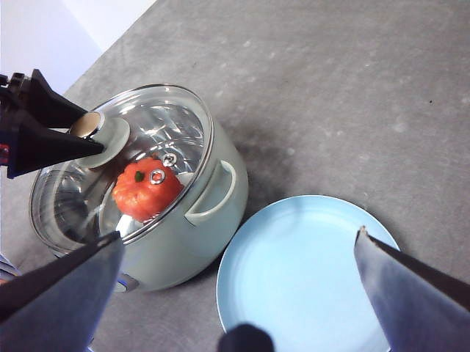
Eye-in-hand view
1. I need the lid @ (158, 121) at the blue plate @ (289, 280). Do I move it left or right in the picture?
right
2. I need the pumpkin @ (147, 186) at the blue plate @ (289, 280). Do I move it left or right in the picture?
right
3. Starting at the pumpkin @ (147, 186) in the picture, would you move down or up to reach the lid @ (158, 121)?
up
